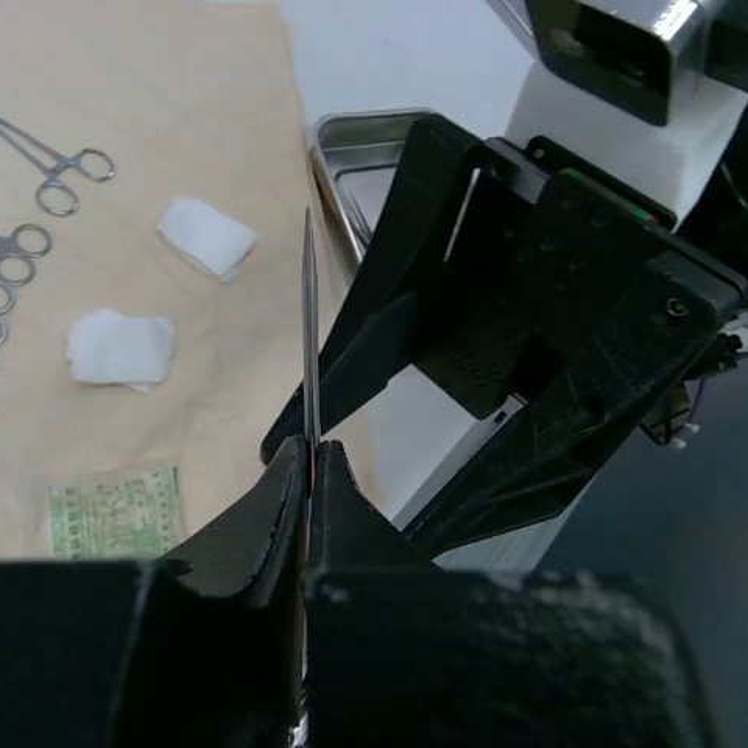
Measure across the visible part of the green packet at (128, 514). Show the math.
True size: about 9.0 cm
Opposite edges: (44, 524), (180, 509)
Size in the image = sqrt((180 - 44)^2 + (524 - 509)^2) = 137 px
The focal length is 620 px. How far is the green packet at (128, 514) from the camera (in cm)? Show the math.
Depth = focal length * true size / size in the image = 620 * 9.0 / 137 = 40.7 cm
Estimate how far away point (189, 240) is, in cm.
50.3
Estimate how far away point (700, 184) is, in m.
0.173
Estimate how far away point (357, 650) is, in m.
0.030
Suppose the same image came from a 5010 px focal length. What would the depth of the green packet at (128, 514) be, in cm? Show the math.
Depth = focal length * true size / size in the image = 5010 * 9.0 / 137 = 329.1 cm
